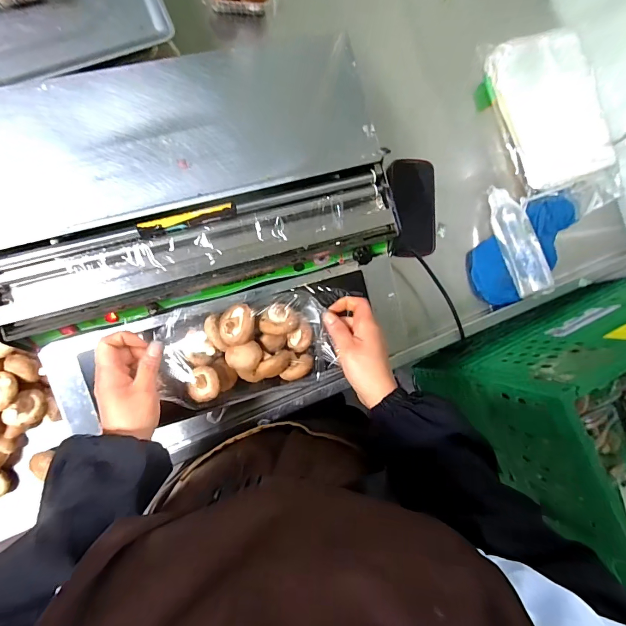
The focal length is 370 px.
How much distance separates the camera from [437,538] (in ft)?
0.796

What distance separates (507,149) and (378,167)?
0.335 metres

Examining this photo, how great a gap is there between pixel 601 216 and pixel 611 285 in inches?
6.41

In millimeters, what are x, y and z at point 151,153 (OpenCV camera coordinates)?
(-190, -187, 432)

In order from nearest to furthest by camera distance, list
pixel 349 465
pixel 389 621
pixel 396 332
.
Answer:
pixel 389 621, pixel 349 465, pixel 396 332

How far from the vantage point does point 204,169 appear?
1.445ft

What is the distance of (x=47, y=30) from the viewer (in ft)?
1.555

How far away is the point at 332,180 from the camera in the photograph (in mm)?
469

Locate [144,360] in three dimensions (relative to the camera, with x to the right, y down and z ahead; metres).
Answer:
(-0.189, 0.053, 0.413)

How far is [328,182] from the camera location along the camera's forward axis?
18.42 inches

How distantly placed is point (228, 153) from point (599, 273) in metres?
0.650

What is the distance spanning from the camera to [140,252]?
433mm

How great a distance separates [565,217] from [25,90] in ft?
2.663

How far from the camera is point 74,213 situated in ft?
1.376

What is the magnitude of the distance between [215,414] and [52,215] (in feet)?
1.187

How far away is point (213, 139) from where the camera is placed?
0.445 meters

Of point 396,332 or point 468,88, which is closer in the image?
point 396,332

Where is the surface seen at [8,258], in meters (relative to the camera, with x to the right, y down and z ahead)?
(-0.342, -0.061, 0.414)

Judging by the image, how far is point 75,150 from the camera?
417 mm

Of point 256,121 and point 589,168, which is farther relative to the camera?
point 589,168

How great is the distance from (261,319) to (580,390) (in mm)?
356

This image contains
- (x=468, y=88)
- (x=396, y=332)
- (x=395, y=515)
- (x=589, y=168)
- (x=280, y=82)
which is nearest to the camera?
(x=395, y=515)
